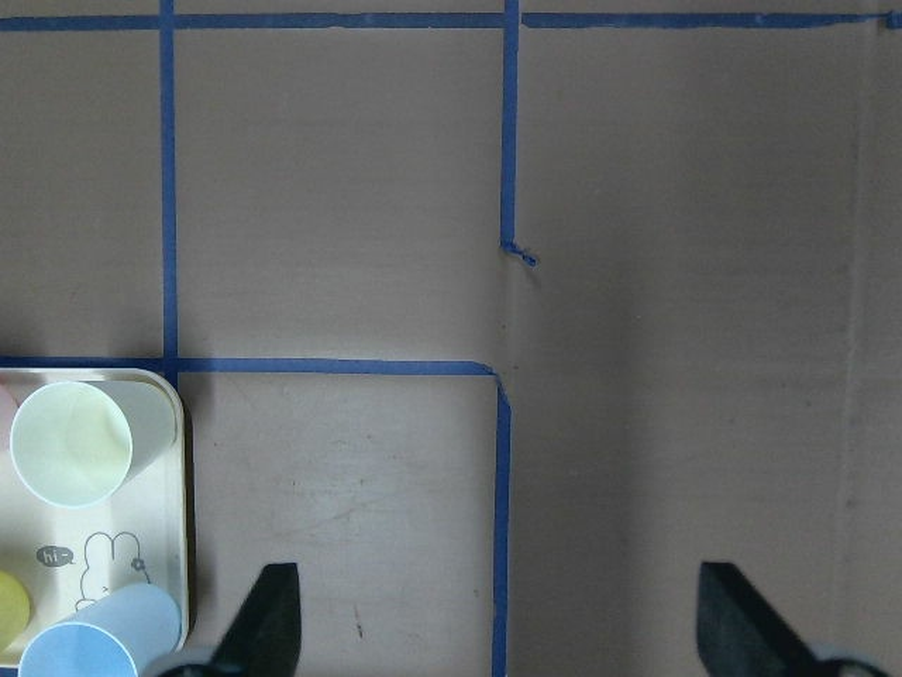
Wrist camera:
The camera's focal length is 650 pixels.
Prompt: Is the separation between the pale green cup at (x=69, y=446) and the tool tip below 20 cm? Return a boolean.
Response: False

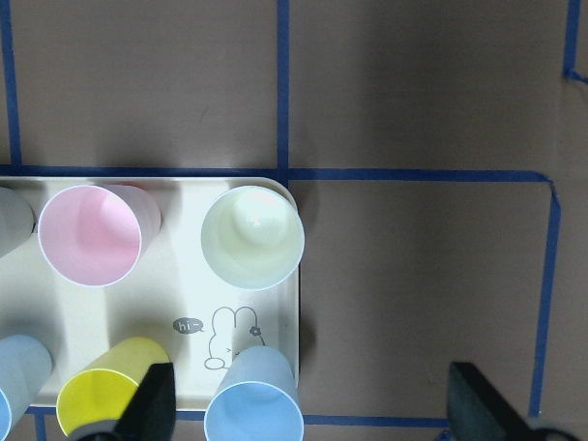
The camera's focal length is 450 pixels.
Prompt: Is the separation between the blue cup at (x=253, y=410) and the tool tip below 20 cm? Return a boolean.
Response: False

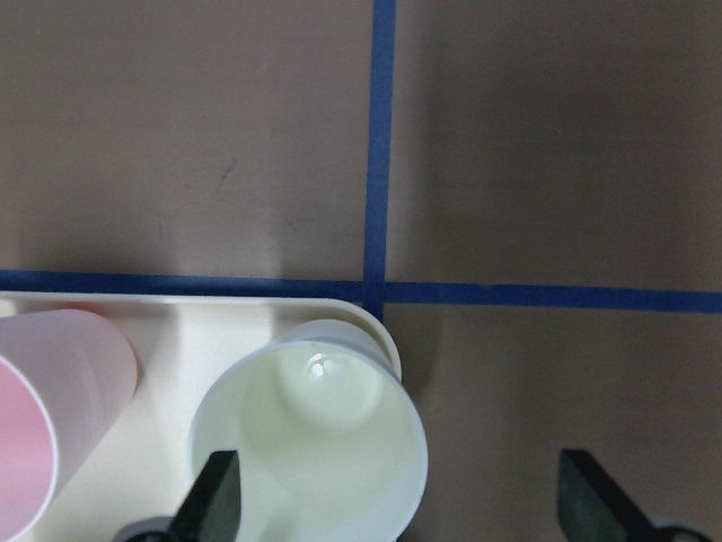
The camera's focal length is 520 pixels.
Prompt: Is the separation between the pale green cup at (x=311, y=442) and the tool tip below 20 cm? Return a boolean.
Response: True

